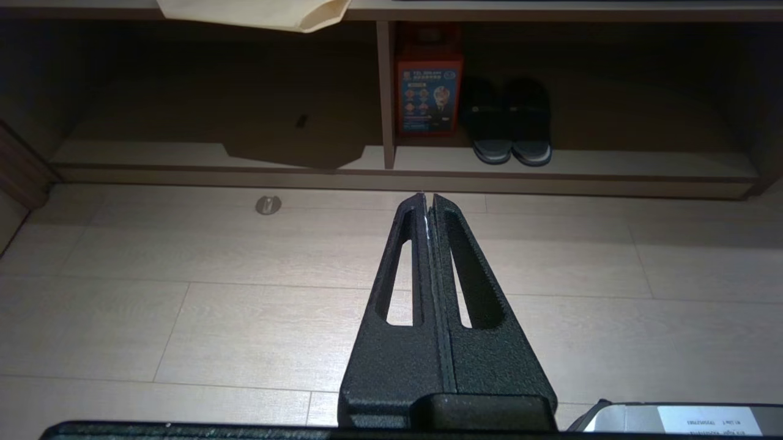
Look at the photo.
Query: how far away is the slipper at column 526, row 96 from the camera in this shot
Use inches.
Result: 37.1 inches.
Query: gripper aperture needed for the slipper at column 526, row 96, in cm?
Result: 9.7 centimeters.
